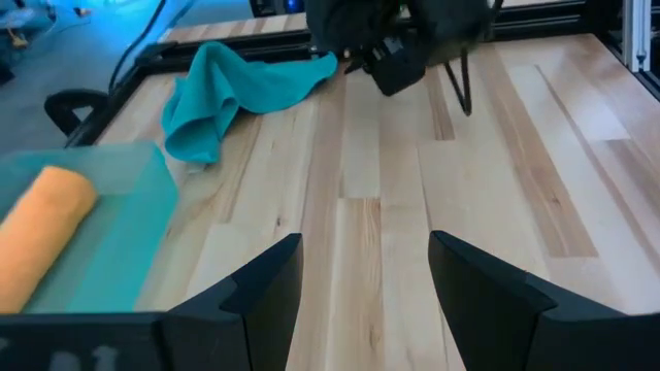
The end effector reaches the cloth at [228, 83] with its fingertips after moving 145 millimetres left, 36 millimetres up and 350 millimetres forward.
Horizontally, the orange towel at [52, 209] is offset from the gripper to the left.
For the fingertips to be even with the orange towel, the arm must advance 216 millimetres.
